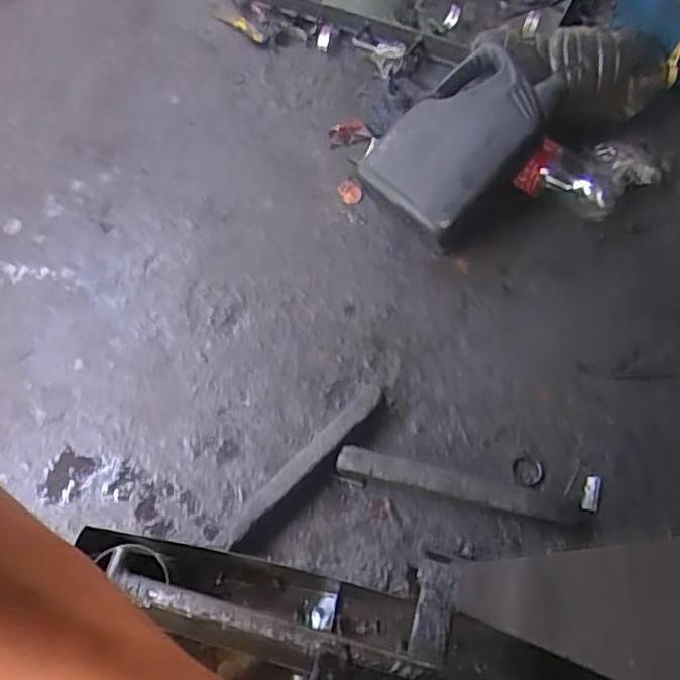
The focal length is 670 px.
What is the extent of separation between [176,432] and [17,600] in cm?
81.1

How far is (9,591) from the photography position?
0.679 ft

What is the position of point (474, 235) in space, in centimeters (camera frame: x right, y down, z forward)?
(23.0, -17.9, 114.4)

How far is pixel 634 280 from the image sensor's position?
108.3 cm

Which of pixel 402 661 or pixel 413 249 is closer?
pixel 402 661

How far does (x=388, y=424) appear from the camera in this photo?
40.15 inches

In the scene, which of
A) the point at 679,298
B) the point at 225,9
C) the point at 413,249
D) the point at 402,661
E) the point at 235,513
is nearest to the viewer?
the point at 402,661

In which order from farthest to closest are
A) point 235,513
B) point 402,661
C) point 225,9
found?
point 225,9, point 235,513, point 402,661

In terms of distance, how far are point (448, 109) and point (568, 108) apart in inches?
9.47

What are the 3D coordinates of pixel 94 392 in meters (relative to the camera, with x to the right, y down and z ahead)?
(-0.383, 0.083, 1.042)

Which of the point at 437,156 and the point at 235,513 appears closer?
the point at 235,513

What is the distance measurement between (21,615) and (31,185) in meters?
1.240

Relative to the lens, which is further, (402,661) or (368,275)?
(368,275)

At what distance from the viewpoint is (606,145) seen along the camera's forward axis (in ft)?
3.921

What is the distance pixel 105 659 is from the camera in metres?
0.214

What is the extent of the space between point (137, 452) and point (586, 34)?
1044 millimetres

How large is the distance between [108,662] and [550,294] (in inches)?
39.02

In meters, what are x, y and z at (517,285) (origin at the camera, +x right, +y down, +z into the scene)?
(0.295, -0.092, 1.113)

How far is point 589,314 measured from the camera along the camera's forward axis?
1.070 metres

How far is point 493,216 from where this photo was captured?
1.159 metres

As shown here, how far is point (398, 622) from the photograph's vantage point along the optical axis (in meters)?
0.844

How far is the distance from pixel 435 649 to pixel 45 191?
1.053 meters

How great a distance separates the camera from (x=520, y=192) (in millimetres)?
1176
